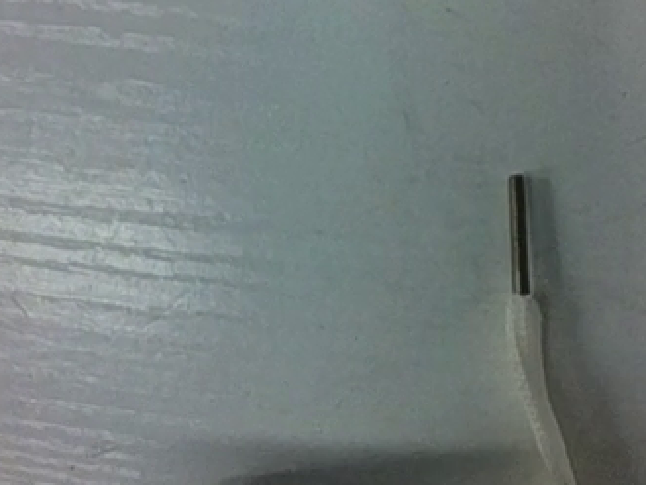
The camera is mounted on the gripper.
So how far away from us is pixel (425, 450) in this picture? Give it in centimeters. 10 cm.
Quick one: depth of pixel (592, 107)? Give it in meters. 0.10 m.
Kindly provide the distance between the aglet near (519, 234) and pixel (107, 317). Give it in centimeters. 6 cm.
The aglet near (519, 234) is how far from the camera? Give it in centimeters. 10 cm.
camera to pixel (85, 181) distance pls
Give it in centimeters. 10 cm.
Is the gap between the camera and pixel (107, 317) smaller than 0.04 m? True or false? False.
